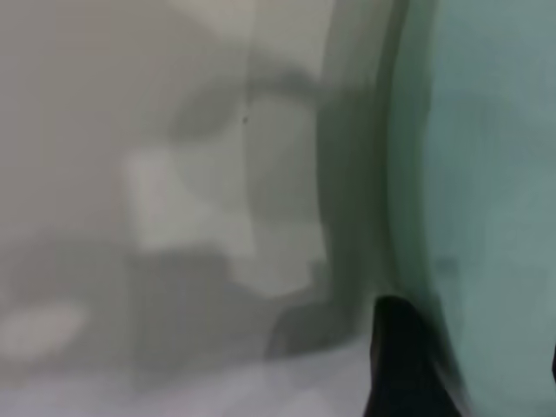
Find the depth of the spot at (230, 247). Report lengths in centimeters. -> 11.7
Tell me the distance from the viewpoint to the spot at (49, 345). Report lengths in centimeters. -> 10.0
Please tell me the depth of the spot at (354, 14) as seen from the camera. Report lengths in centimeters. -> 12.5
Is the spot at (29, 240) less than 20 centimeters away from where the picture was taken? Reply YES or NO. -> YES
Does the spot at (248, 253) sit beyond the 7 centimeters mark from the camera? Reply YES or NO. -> YES
